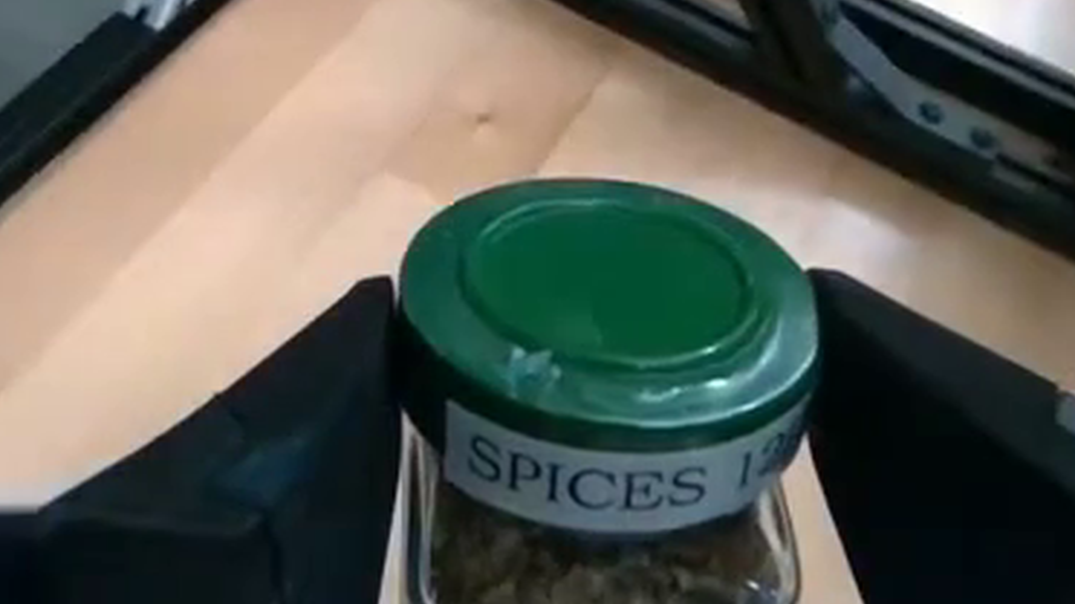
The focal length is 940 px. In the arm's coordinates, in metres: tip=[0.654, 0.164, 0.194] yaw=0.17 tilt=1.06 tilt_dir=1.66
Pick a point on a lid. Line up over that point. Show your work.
Lid: at (605, 313)
Where the gripper would land: (582, 330)
Error right in the image ≈ -0.002 m
Error up in the image ≈ -0.008 m
Image right, in the arm's axes = (cos(yaw), sin(yaw)) = (cos(0.17), sin(0.17)) = (0.986, 0.169)
Image up, in the arm's axes = (-sin(yaw), cos(yaw)) = (-0.169, 0.986)
Move = error right * image right + error up * image up = -0.002 * (0.986, 0.169) + (-0.008) * (-0.169, 0.986) = (-0.001, -0.008) m
Target = tip + move = (0.654, 0.164) + (-0.001, -0.008) = (0.653, 0.156) m
Length of the move = sqrt((-0.001)^2 + (-0.008)^2) = 0.008 m
Lined up to begin with (within 0.02 m)? 0.008 < 0.02, so yes
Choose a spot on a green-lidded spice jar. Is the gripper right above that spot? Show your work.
Green-lidded spice jar: at (605, 408)
Where the gripper would land: (582, 330)
Error right in the image ≈ -0.003 m
Error up in the image ≈ -0.019 m
Image right, in the arm's axes = (cos(yaw), sin(yaw)) = (cos(0.17), sin(0.17)) = (0.986, 0.169)
Image up, in the arm's axes = (-sin(yaw), cos(yaw)) = (-0.169, 0.986)
Move = error right * image right + error up * image up = -0.003 * (0.986, 0.169) + (-0.019) * (-0.169, 0.986) = (0.000, -0.019) m
Target = tip + move = (0.654, 0.164) + (0.000, -0.019) = (0.654, 0.145) m
Length of the move = sqrt(0.000^2 + (-0.019)^2) = 0.019 m
Lined up (within 0.02 m)? 0.019 < 0.02, so yes
